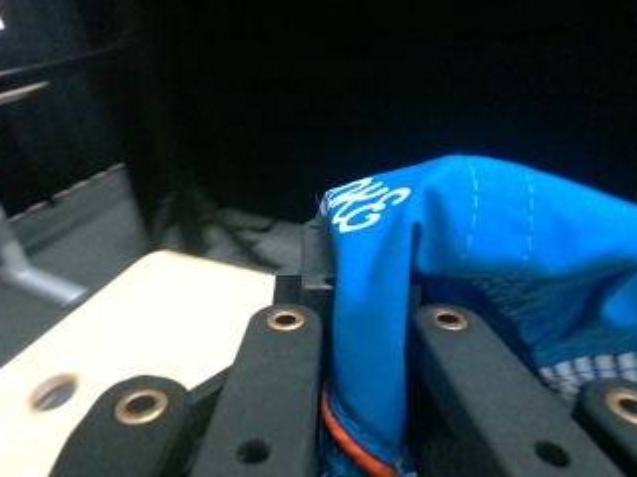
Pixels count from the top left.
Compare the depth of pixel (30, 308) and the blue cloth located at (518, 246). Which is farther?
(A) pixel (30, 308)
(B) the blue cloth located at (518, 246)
(A) pixel (30, 308)
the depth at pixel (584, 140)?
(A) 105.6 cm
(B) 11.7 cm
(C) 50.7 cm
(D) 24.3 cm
(A) 105.6 cm
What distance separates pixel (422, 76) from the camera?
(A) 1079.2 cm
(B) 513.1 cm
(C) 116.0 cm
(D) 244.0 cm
(C) 116.0 cm
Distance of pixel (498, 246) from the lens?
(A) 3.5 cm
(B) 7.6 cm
(B) 7.6 cm
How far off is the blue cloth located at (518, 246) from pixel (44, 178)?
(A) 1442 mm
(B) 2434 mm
(B) 2434 mm
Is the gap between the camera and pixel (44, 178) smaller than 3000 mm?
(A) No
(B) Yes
(B) Yes
